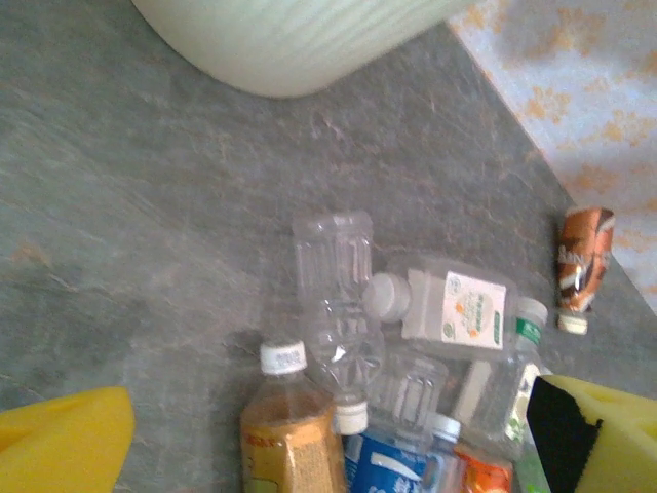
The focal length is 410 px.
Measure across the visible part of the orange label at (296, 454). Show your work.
Real span ≈ 6.4 cm
Endpoints: (243, 459), (341, 451)
Apparent span = √((341 - 243)² + (459 - 451)²) = 98 px
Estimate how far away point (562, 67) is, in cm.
44.8
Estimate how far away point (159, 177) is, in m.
0.271
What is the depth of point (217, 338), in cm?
28.5
